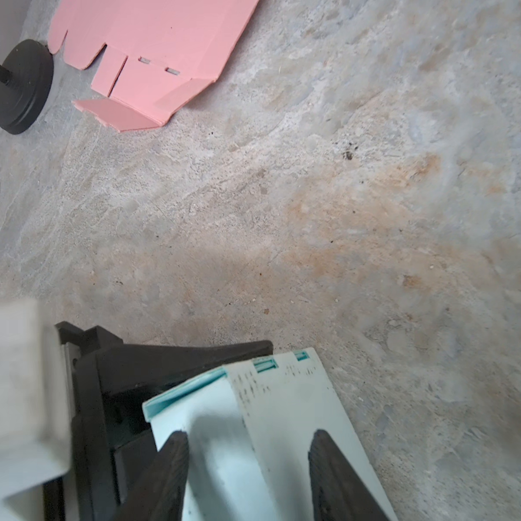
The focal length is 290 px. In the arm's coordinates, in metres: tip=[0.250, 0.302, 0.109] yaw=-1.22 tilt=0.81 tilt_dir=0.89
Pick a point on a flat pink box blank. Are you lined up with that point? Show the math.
Flat pink box blank: pixel (158, 40)
Spot straight below the gripper: (240, 448)
Offset right in the picture ≈ -0.131 m
Offset up in the picture ≈ 0.299 m
Picture right, in the arm's axes = (cos(yaw), sin(yaw)) = (cos(-1.22), sin(-1.22)) = (0.344, -0.939)
Picture up, in the arm's axes = (-sin(yaw), cos(yaw)) = (0.939, 0.344)
Move = offset right × picture right + offset up × picture up = -0.131 × (0.344, -0.939) + 0.299 × (0.939, 0.344) = (0.236, 0.226) m
New position = tip + move = (0.250, 0.302) + (0.236, 0.226) = (0.486, 0.528) m
Length of the move = √(0.236² + 0.226²) = 0.327 m
Lined up (within 0.02 m)? 0.327 ≥ 0.02, so no
